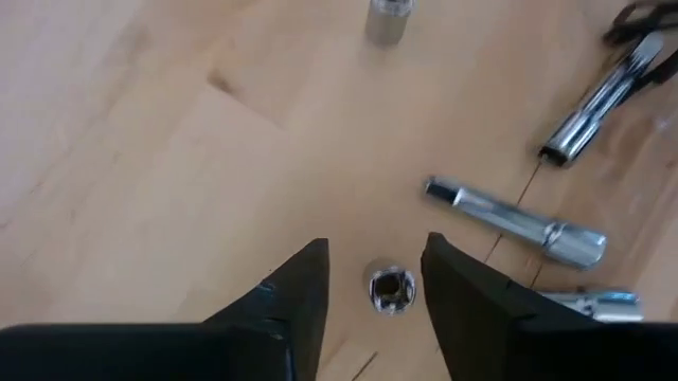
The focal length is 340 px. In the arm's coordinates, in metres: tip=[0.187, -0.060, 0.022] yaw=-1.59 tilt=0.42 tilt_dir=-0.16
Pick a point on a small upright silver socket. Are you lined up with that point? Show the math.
Small upright silver socket: at (391, 290)
Spot straight below the gripper: (362, 246)
Gap right in the picture ≈ 0.007 m
Gap up in the picture ≈ -0.014 m
Picture right, in the arm's axes = (cos(yaw), sin(yaw)) = (cos(-1.59), sin(-1.59)) = (-0.019, -1.000)
Picture up, in the arm's axes = (-sin(yaw), cos(yaw)) = (1.000, -0.019)
Move = gap right · picture right + gap up · picture up = 0.007 · (-0.019, -1.000) + (-0.014) · (1.000, -0.019) = (-0.014, -0.007) m
New position = tip + move = (0.187, -0.060) + (-0.014, -0.007) = (0.173, -0.067) m
Length of the move = √((-0.014)² + (-0.007)²) = 0.016 m
Lined up (within 0.02 m)? 0.016 < 0.02, so yes
